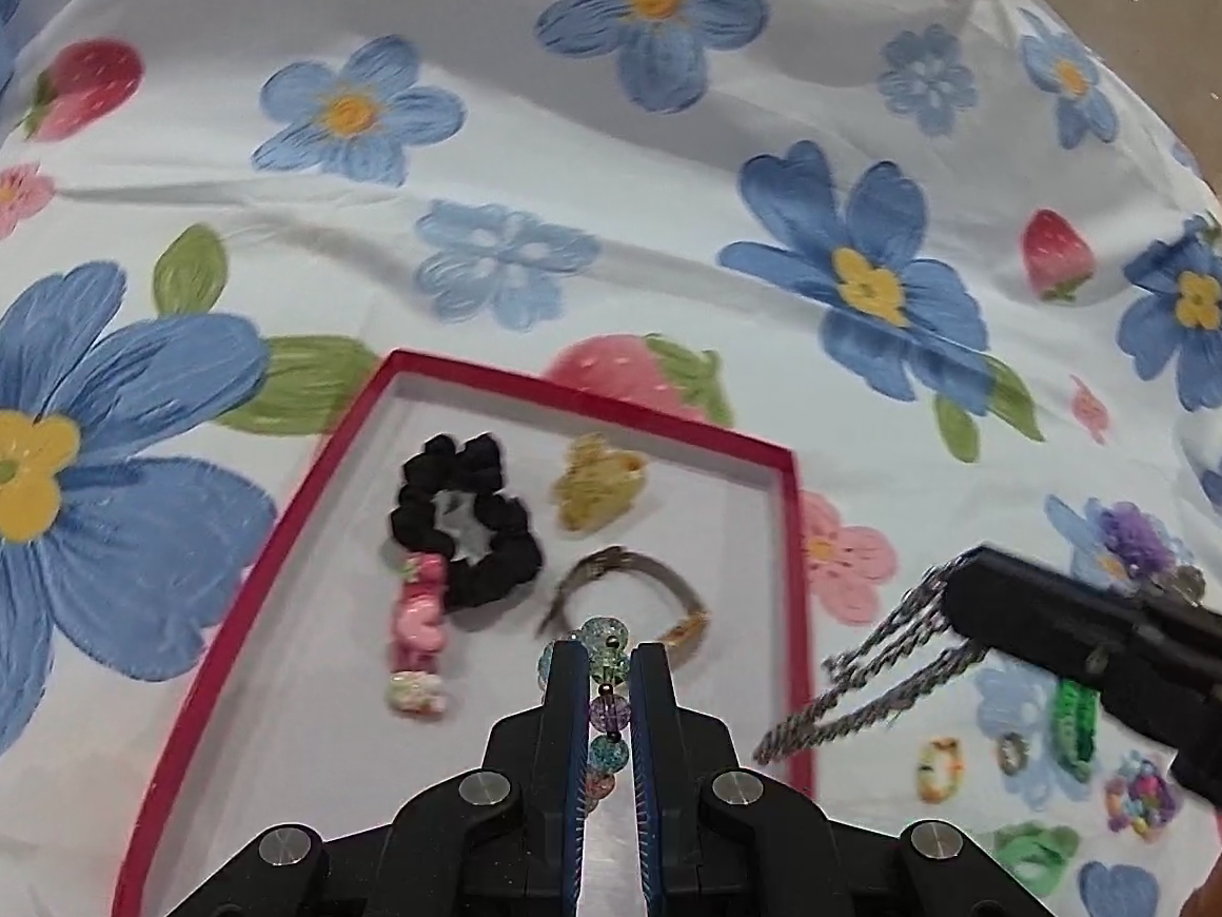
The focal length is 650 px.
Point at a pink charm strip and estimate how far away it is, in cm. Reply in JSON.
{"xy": [415, 638], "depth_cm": 22.1}
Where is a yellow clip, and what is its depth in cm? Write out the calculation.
Pixel: (599, 480)
Edge pixels: (577, 533), (616, 445)
Size in pixels = √((616 - 577)² + (533 - 445)²) = 96 px
Real size ≈ 4.4 cm
Distance from the camera = focal length × real size / size in pixels = 650 × 4.4 / 96 = 29.8 cm
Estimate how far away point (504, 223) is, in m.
0.37
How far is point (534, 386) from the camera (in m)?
0.32
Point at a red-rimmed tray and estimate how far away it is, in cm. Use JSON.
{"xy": [244, 611], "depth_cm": 20.6}
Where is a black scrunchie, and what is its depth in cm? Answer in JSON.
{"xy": [468, 522], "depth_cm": 26.9}
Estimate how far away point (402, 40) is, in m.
0.36
